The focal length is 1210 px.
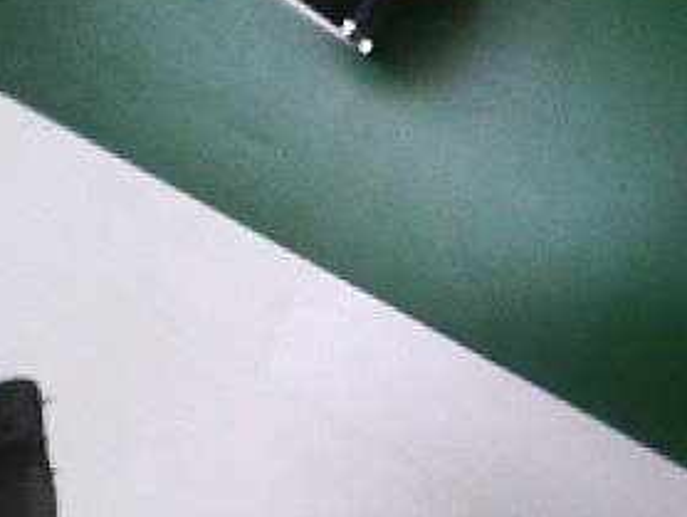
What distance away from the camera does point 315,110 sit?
24.1 cm

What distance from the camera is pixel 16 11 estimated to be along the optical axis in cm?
25.3

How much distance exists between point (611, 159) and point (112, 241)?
0.143m

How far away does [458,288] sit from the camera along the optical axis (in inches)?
9.26

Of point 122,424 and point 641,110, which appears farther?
point 122,424

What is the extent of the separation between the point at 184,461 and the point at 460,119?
126 mm

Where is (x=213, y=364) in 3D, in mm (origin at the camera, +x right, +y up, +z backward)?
(-32, -26, -315)

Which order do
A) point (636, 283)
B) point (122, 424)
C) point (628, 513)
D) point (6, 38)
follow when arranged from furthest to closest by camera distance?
point (122, 424) → point (628, 513) → point (6, 38) → point (636, 283)

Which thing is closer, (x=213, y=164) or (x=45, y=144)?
(x=213, y=164)

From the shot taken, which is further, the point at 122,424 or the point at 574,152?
the point at 122,424

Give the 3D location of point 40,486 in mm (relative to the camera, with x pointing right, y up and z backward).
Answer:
(-27, -20, -114)

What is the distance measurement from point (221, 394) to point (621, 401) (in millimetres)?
119

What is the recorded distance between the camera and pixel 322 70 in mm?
241

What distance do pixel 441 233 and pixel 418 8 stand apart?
4.5 centimetres

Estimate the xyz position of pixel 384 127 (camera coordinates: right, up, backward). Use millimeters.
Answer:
(8, 26, -239)

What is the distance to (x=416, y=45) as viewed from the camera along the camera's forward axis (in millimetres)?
238

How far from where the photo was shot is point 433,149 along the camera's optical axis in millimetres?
237

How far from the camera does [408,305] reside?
23.7cm

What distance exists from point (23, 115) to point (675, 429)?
18.9 cm

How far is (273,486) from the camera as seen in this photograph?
31.1 cm

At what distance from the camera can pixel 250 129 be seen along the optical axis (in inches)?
9.59

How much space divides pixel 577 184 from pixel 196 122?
77mm

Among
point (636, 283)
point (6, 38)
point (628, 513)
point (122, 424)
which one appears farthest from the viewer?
point (122, 424)
